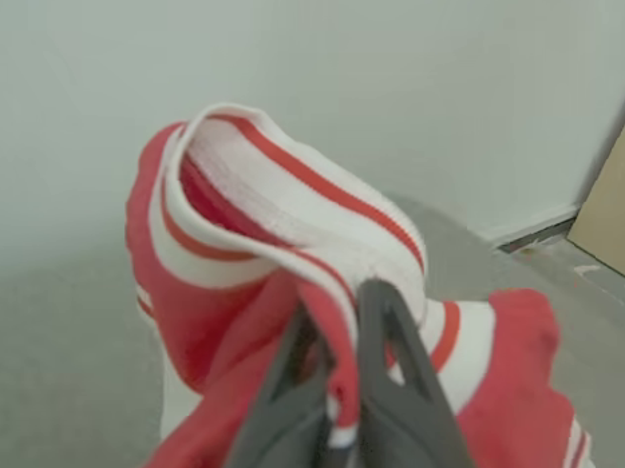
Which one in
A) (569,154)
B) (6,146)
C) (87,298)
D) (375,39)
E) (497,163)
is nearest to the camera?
(87,298)

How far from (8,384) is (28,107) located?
26.0 cm

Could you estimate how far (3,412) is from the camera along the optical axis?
30.4cm

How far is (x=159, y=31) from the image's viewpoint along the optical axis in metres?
0.545

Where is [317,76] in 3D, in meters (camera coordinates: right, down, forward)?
(0.007, -0.161, 0.680)

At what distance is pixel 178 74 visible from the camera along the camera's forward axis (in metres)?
0.575

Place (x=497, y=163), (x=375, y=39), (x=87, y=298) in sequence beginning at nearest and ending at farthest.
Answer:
1. (x=87, y=298)
2. (x=375, y=39)
3. (x=497, y=163)

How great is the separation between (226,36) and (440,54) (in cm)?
30.6

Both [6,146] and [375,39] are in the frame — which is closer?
[6,146]

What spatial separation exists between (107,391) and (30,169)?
265mm

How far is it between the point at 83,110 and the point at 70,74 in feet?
0.103

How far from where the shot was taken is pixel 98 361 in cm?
35.2

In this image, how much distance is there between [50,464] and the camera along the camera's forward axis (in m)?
0.283

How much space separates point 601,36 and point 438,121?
36.6 centimetres

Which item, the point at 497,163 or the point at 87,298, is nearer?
the point at 87,298

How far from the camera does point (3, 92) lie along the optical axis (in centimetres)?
48.8

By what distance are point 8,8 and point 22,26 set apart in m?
0.015

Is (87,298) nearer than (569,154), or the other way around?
(87,298)

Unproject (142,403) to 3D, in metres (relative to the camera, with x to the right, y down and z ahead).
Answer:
(-0.088, 0.088, 0.331)

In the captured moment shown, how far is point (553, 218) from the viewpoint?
4.080 feet

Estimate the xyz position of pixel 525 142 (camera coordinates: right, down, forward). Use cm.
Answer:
(33.9, -14.5, 102.1)

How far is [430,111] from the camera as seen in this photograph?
2.716ft

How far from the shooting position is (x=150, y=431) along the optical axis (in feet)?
1.028
